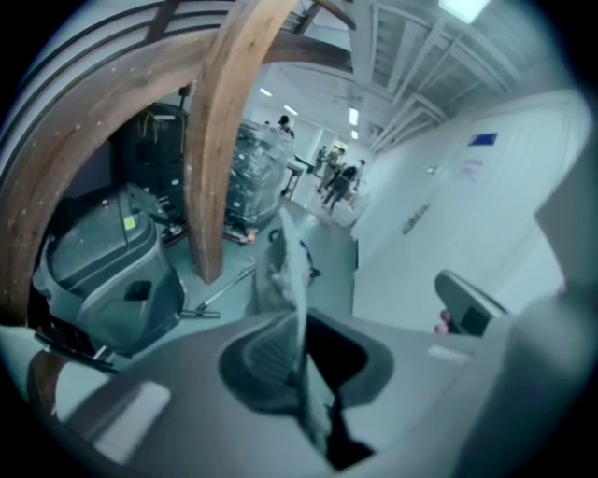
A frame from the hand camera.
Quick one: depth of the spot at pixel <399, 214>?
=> I'd say 137 cm.
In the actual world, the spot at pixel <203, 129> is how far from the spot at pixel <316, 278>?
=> Close to 141 cm.
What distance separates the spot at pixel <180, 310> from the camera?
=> Roughly 64 cm.
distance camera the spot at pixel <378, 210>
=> Approximately 212 cm.
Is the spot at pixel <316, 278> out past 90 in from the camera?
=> no
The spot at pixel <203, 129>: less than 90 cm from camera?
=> yes
